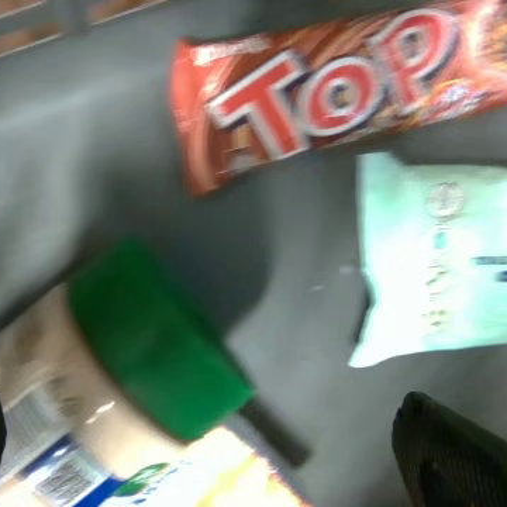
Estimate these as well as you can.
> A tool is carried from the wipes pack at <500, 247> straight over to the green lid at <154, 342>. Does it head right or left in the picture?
left
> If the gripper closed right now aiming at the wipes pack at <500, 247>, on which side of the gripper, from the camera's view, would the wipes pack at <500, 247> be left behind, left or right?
right
